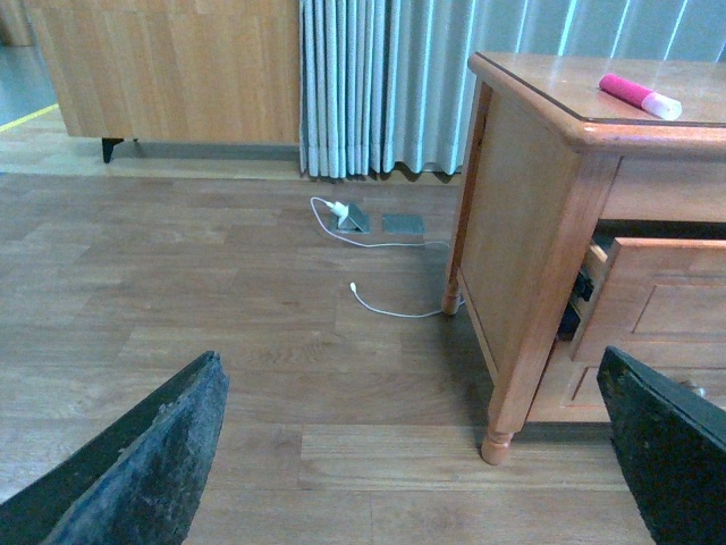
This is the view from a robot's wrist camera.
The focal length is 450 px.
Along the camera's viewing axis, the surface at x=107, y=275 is 1.053 m out.
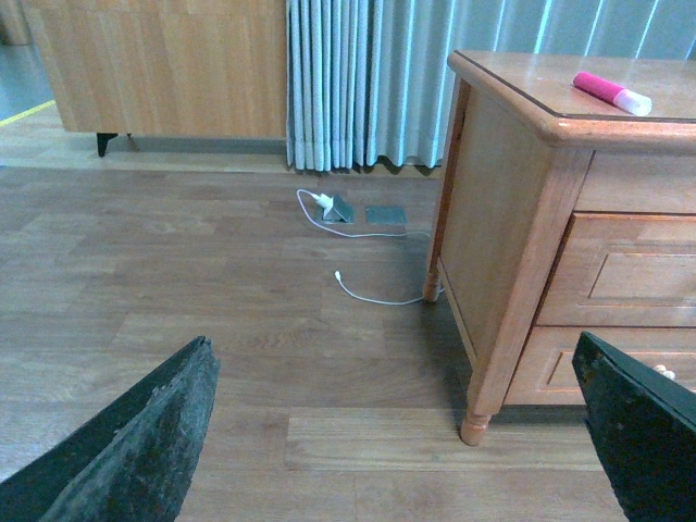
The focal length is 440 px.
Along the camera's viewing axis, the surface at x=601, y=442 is 0.088 m out.
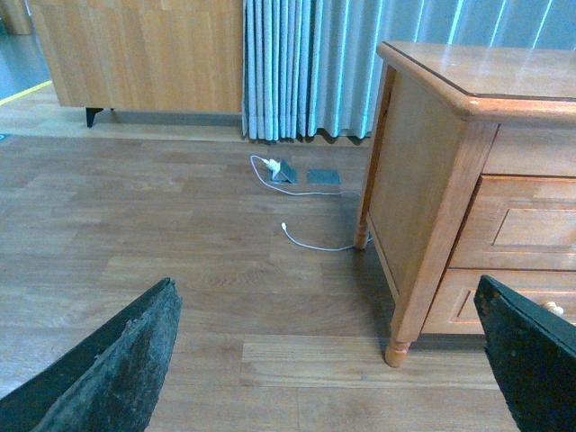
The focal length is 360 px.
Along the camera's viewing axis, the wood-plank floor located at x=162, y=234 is 1.005 m out.
